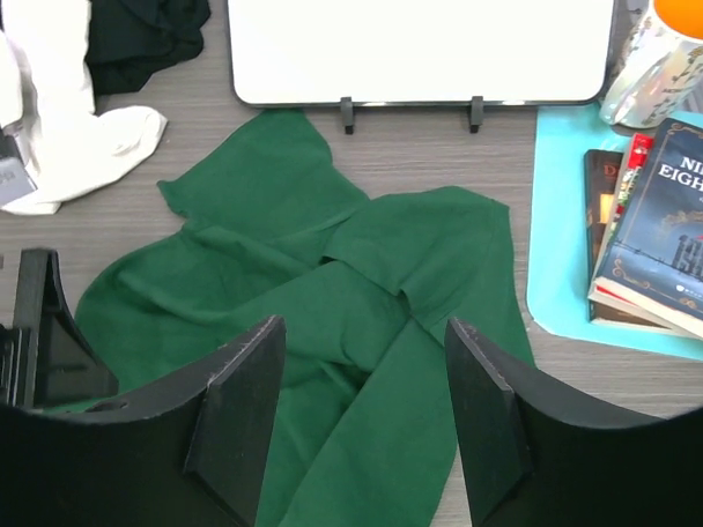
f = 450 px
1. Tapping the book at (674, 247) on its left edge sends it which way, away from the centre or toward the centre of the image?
away from the centre
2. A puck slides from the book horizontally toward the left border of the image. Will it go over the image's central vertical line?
yes
